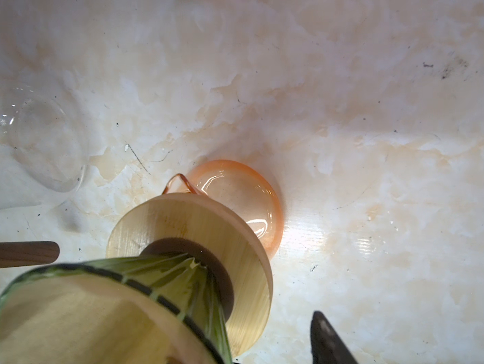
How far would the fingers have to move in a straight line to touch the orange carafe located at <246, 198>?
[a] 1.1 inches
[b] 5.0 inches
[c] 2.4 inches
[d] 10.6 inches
b
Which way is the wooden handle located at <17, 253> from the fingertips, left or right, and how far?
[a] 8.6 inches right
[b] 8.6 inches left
b
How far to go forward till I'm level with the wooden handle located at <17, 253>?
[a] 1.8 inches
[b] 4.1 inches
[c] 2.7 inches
b
